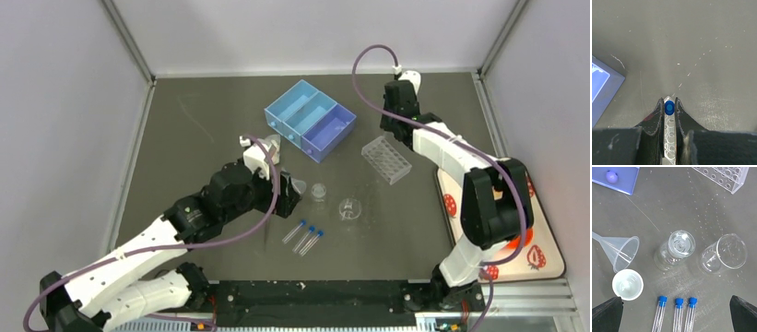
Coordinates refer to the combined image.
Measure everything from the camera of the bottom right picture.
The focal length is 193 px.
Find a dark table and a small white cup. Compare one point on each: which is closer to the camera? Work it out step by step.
Dark table: pixel (750, 232), depth ≈ 41.4 cm
Small white cup: pixel (628, 284), depth ≈ 28.8 cm
Compare the depths: 28.8 < 41.4
Answer: small white cup
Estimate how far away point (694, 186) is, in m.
0.39
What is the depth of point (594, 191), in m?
0.33
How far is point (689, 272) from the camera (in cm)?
35.5
